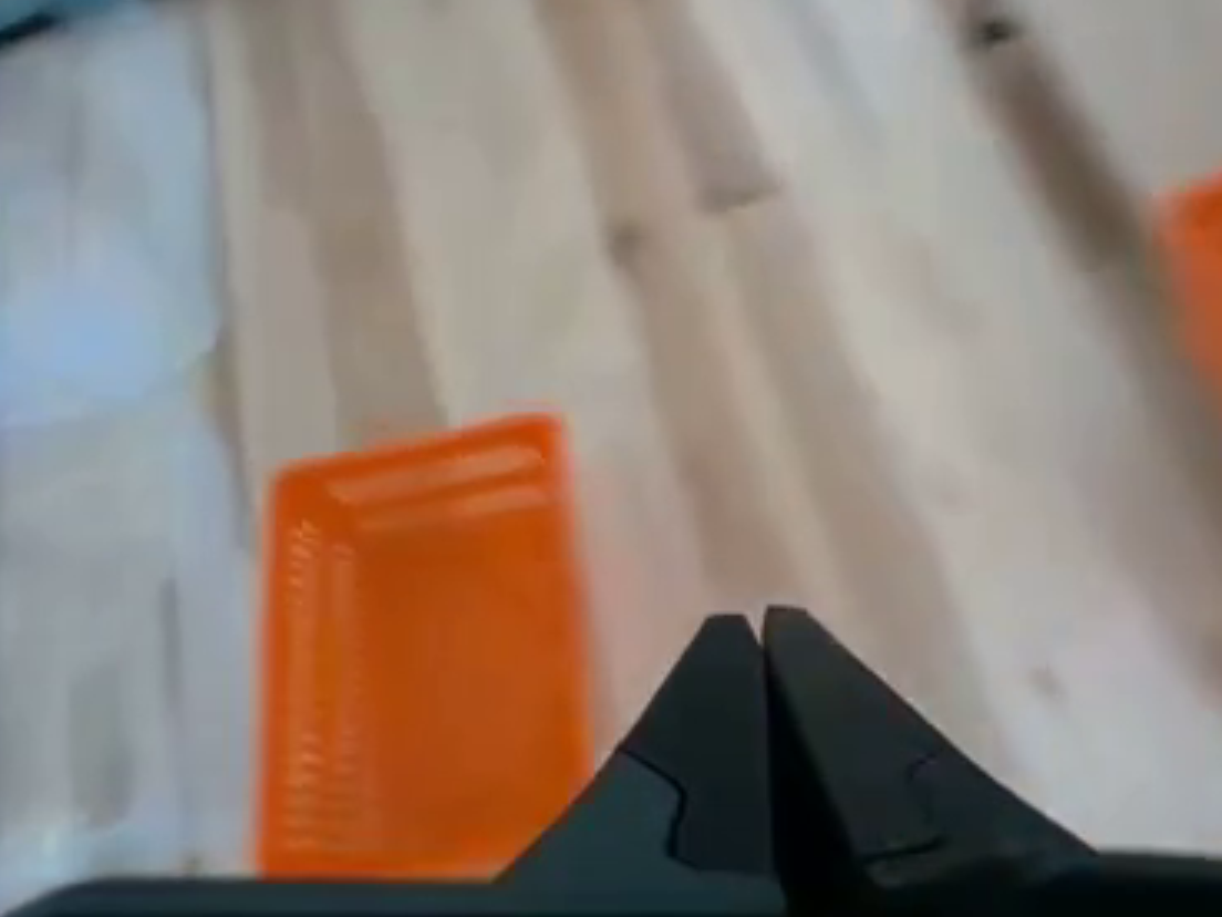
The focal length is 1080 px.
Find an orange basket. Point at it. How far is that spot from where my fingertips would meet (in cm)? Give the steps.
Where the fingertips would meet: pixel (748, 659), depth ≈ 10.9 cm
Orange basket: pixel (426, 765), depth ≈ 40.5 cm
Forward = object depth - fingertip depth = 40.5 - 10.9 = 29.6 cm
Right of the fingertips ≈ -9.2 cm
Down from the fingertips ≈ 9.1 cm
Total distance = √(forward² + right² + down²) = √(29.6² + (-9.2)² + 9.1²) = 32.3 cm
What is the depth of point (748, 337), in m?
0.455
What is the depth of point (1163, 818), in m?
0.347
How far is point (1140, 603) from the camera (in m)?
0.376
